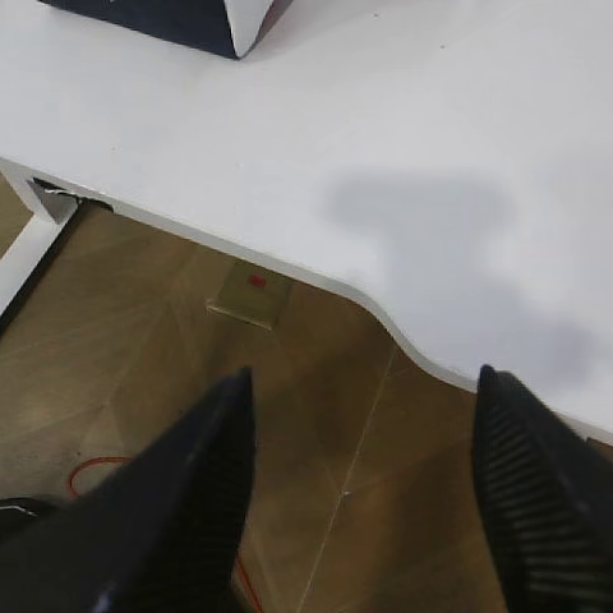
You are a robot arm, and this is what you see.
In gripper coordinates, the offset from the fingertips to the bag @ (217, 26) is 7.8 cm to the left, 5.8 cm up and 29.3 cm forward.
